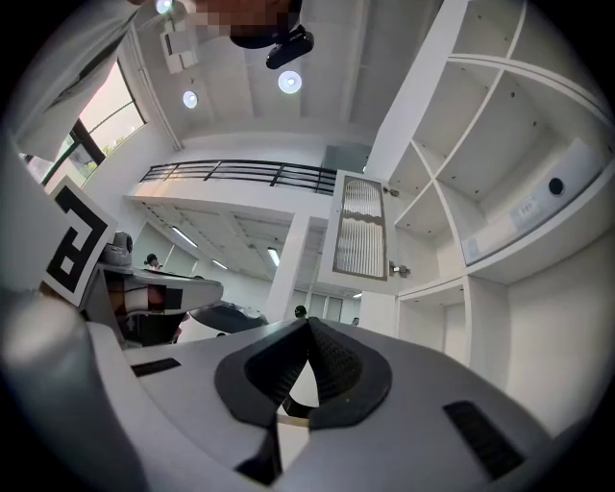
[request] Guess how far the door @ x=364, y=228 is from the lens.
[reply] Looks like 58.8 centimeters.
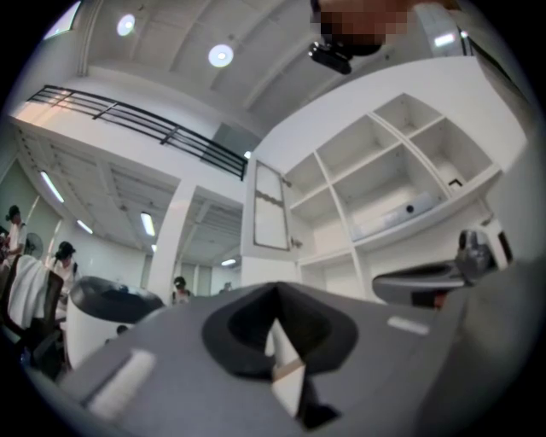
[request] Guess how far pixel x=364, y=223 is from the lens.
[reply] Looks like 42.8 centimeters.
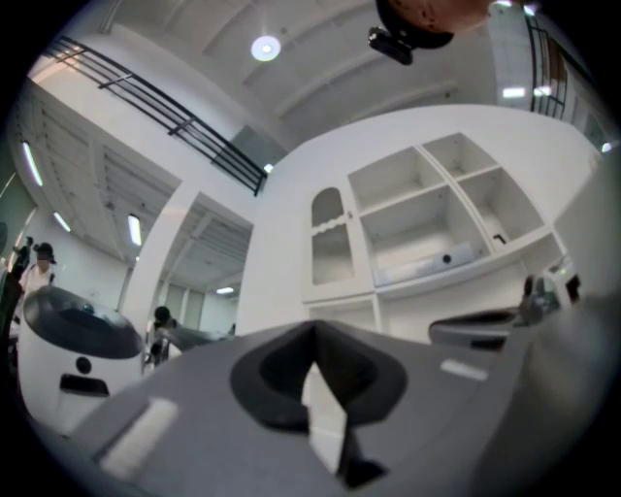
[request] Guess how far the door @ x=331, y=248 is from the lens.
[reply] Looks like 60.6 centimeters.
